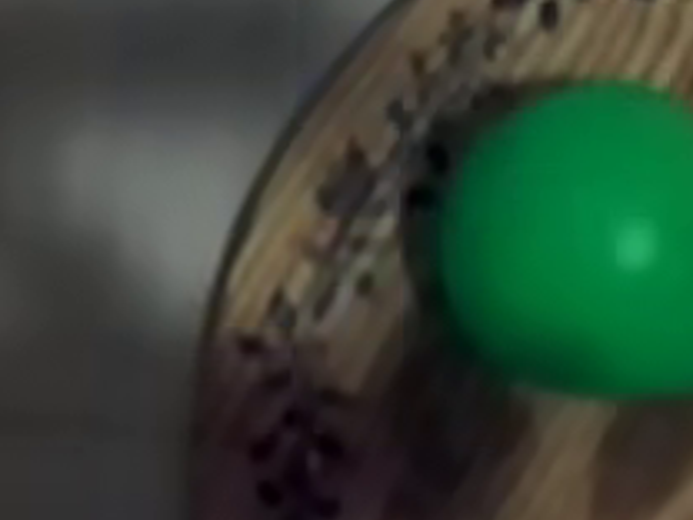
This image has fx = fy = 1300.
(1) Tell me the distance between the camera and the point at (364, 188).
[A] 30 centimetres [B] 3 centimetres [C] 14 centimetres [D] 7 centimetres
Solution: [A]
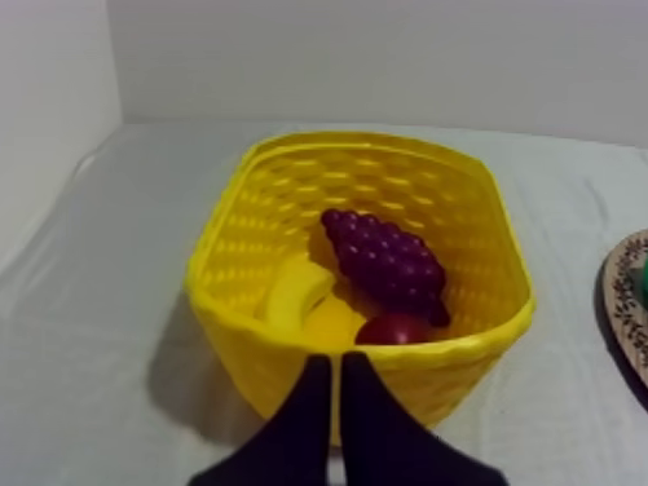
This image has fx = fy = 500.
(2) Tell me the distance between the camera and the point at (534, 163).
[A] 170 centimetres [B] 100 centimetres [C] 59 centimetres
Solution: [C]
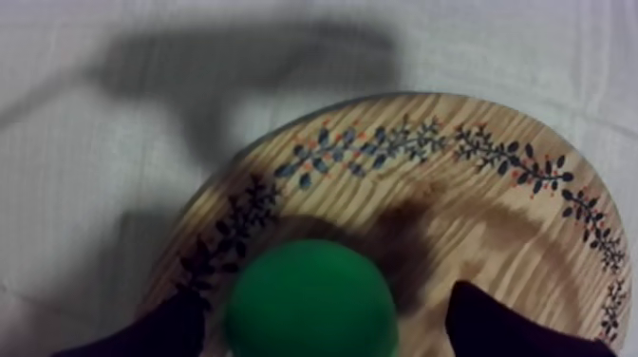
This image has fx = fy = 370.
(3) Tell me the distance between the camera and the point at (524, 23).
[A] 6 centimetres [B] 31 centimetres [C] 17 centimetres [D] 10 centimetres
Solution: [C]
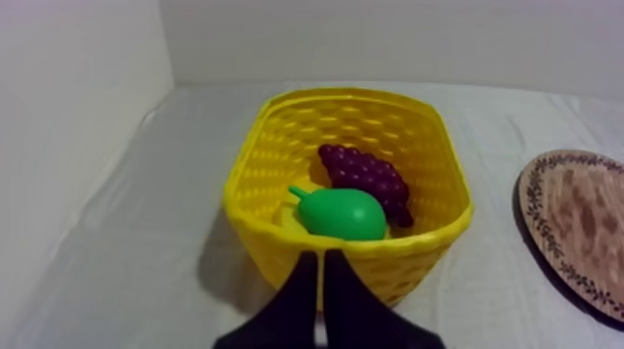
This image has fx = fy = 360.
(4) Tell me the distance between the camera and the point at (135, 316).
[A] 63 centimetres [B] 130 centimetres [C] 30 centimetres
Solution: [C]
